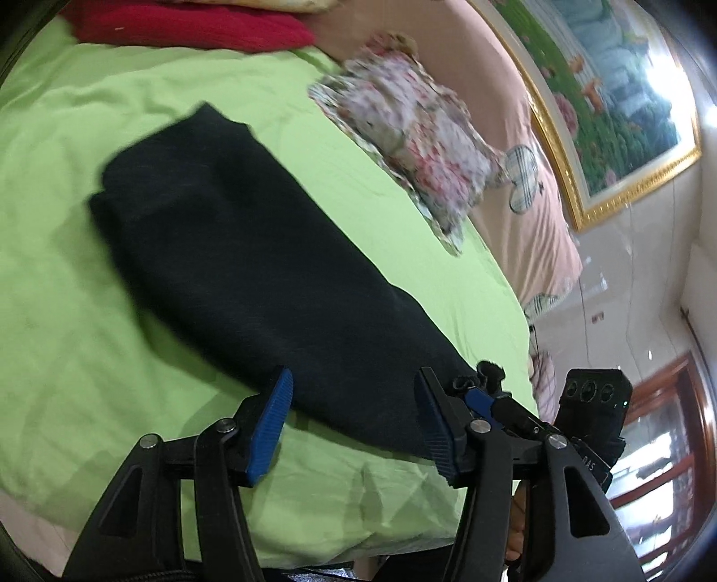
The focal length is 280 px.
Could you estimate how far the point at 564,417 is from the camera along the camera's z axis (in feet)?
0.602

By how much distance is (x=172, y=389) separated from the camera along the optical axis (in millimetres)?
108

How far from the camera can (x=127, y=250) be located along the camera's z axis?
0.091 meters

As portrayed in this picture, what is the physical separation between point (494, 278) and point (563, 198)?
56.0 centimetres

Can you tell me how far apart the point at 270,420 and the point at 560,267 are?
1.232 metres

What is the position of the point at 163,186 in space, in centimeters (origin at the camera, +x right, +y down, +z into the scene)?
(-9.1, -5.4, 10.1)

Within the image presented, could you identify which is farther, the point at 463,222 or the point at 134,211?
the point at 463,222

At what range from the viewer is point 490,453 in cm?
6.2

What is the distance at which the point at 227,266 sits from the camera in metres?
0.135

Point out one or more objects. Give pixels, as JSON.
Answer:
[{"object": "green sheet", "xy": [90, 336]}]

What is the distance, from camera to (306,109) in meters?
0.350

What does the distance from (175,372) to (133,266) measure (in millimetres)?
55

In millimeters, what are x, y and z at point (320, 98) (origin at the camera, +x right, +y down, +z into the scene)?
(-62, -373, 410)

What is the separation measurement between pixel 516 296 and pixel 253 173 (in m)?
1.093

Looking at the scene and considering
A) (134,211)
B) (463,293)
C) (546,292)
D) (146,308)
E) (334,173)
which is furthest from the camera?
(546,292)

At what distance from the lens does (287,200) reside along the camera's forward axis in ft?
0.573

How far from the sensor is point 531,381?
5.170ft

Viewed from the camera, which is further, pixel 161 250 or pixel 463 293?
pixel 463 293
